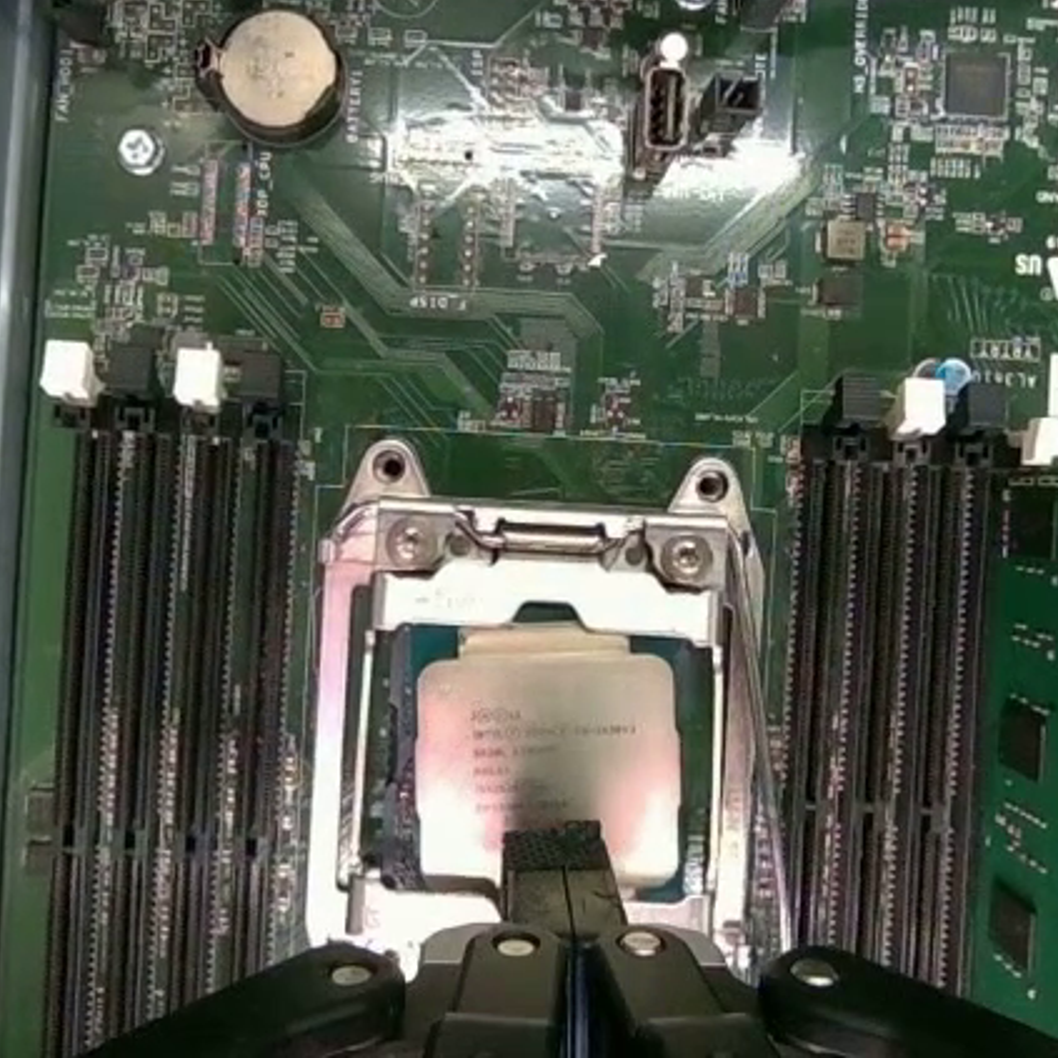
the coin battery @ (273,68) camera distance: 7 inches
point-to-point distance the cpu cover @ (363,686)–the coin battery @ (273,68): 4 inches
